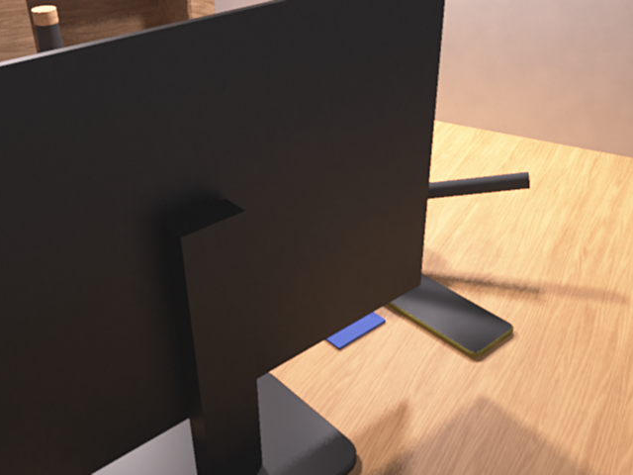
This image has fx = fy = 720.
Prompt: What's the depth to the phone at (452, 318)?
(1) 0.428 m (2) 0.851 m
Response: (2) 0.851 m

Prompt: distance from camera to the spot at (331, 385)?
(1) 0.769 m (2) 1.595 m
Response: (1) 0.769 m

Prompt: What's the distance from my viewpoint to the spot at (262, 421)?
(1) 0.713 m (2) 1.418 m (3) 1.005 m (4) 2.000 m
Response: (1) 0.713 m

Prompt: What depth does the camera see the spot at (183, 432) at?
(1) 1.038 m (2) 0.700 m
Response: (2) 0.700 m

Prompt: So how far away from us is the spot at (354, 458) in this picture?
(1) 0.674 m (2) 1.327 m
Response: (1) 0.674 m

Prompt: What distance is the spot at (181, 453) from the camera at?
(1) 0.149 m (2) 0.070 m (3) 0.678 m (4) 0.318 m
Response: (3) 0.678 m

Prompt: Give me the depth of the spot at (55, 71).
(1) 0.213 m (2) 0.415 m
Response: (2) 0.415 m

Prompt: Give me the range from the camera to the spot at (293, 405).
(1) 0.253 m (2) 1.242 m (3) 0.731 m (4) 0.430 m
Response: (3) 0.731 m

